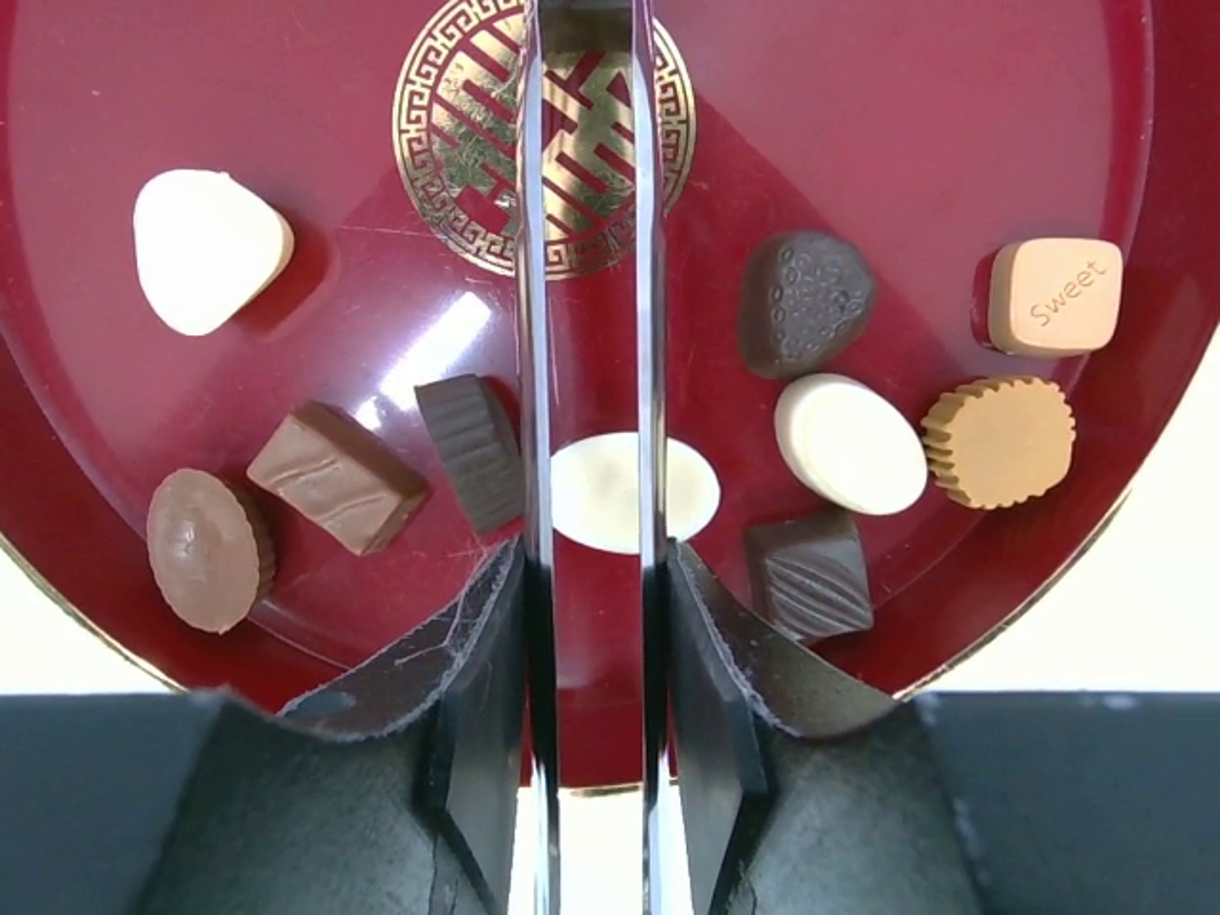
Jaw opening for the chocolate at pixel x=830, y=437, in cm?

roughly 2.6cm

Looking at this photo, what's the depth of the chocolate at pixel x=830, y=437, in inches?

roughly 6.6in

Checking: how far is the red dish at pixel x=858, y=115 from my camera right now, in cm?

roughly 17.2cm

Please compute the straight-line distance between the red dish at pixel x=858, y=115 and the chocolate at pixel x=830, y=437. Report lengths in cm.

roughly 7.6cm

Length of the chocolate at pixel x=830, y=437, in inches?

roughly 1.5in

